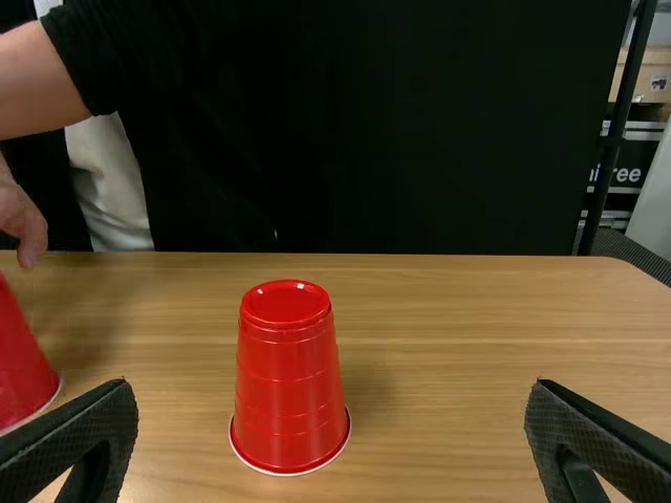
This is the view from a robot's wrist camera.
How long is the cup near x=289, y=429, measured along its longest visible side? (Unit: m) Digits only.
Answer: 0.138
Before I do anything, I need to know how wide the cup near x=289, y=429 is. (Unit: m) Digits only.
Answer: 0.073
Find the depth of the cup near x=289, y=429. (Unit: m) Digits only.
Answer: 0.278
